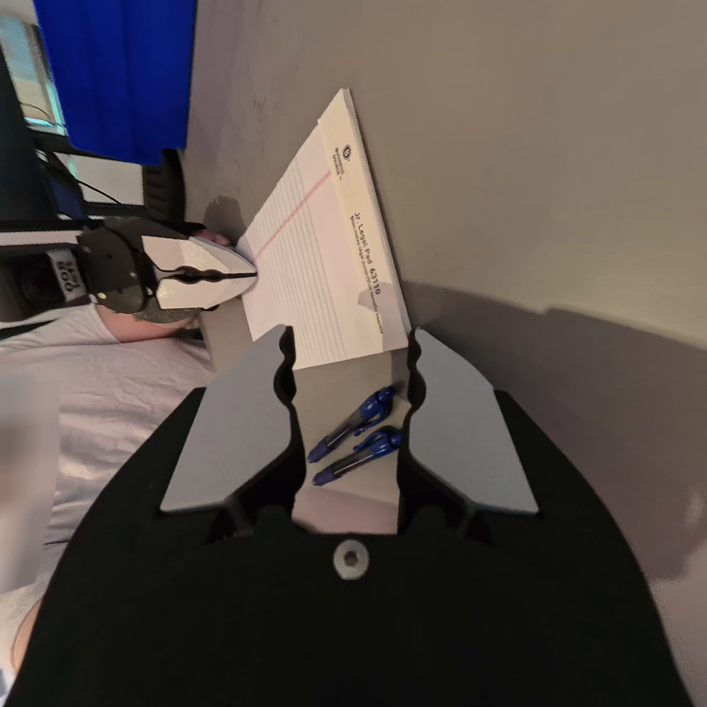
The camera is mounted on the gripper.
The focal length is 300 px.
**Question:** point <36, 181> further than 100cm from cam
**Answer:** yes

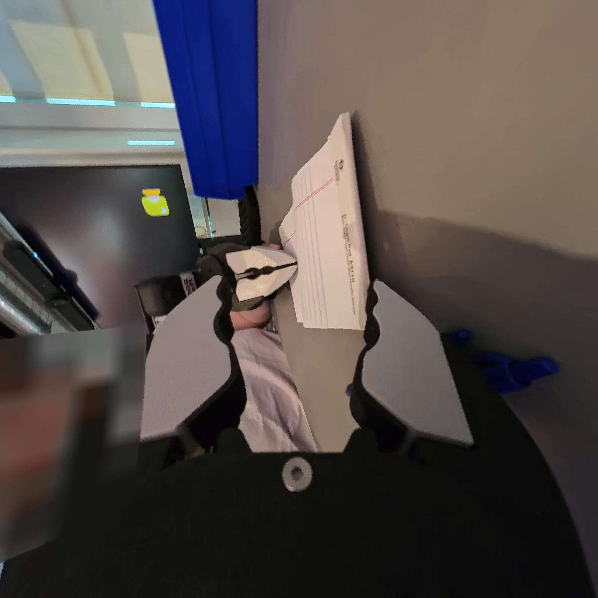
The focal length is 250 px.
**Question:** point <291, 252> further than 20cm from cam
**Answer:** yes

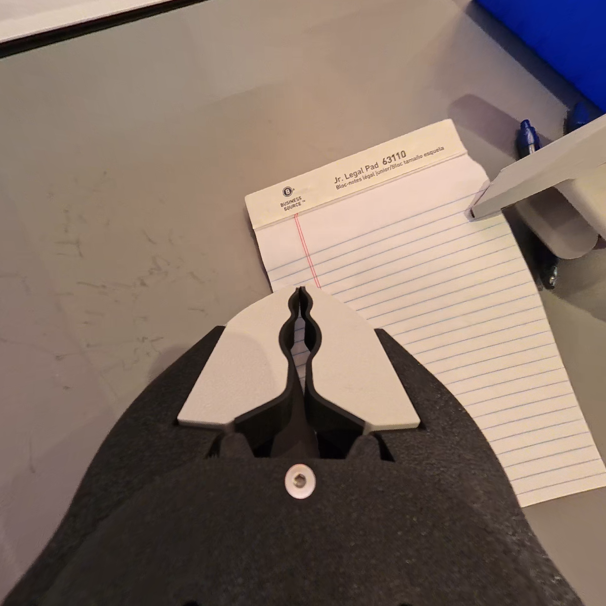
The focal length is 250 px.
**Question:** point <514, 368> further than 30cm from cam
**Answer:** no

